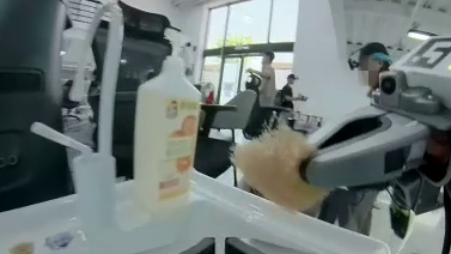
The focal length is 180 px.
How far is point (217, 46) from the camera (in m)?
5.76
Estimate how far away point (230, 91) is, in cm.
580.3
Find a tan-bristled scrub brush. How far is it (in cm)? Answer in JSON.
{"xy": [270, 162], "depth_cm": 13.5}
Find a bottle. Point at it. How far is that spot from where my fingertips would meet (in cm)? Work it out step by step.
Where the fingertips would meet: pixel (233, 233), depth ≈ 11.0 cm
Bottle: pixel (166, 100), depth ≈ 26.4 cm
Forward = object depth - fingertip depth = 26.4 - 11.0 = 15.4 cm
Right of the fingertips ≈ -9.0 cm
Down from the fingertips ≈ -13.1 cm
Straight-line distance = √(forward² + right² + down²) = √(15.4² + (-9.0)² + (-13.1)²) = 22.1 cm
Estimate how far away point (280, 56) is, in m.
4.70
